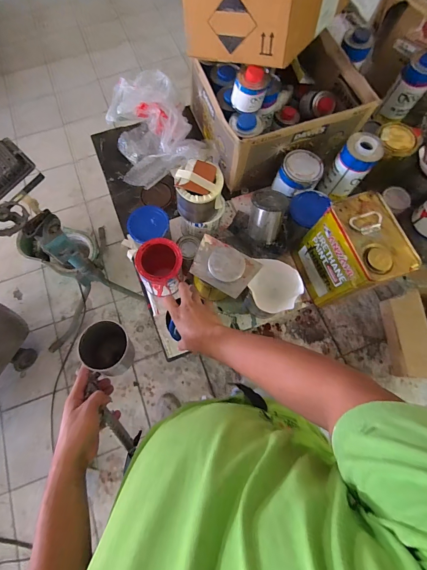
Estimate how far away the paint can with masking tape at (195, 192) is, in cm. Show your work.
Edges: (197, 159), (197, 224)
True size: about 14.1 cm
Apparent size = 224 - 159 = 65 px
Focal length: about 300 px
Distance = focal length * true size / apparent size = 300 * 14.1 / 65 = 65.1 cm
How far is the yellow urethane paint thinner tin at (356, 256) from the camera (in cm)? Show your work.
Edges: (298, 272), (399, 224)
True size: about 24.6 cm
Apparent size = sqrt((399 - 298)^2 + (272 - 224)^2) = 112 px
Distance = focal length * true size / apparent size = 300 * 24.6 / 112 = 65.9 cm
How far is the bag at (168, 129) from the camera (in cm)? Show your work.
Edges: (120, 78), (161, 179)
True size: about 31.5 cm
Apparent size = sqrt((161 - 120)^2 + (179 - 78)^2) = 109 px
Distance = focal length * true size / apparent size = 300 * 31.5 / 109 = 86.7 cm
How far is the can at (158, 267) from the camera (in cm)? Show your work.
Edges: (159, 238), (159, 297)
True size: about 14.4 cm
Apparent size = 297 - 238 = 59 px
Distance = focal length * true size / apparent size = 300 * 14.4 / 59 = 73.2 cm
